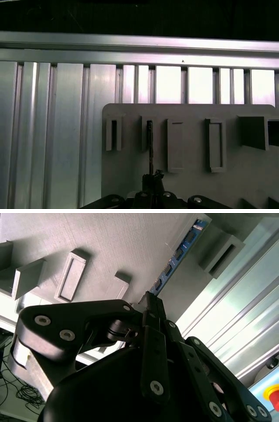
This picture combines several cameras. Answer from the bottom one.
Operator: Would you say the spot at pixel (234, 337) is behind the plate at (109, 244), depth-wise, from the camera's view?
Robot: yes
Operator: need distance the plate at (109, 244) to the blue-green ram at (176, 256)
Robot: 2.6in
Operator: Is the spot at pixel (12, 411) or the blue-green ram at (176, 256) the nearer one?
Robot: the blue-green ram at (176, 256)
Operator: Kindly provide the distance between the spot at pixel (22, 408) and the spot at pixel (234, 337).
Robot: 82.8in
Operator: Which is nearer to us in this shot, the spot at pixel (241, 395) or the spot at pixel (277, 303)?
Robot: the spot at pixel (241, 395)
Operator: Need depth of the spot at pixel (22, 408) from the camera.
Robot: 65.6in
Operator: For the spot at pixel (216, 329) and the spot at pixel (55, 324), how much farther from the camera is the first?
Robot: 5.7in
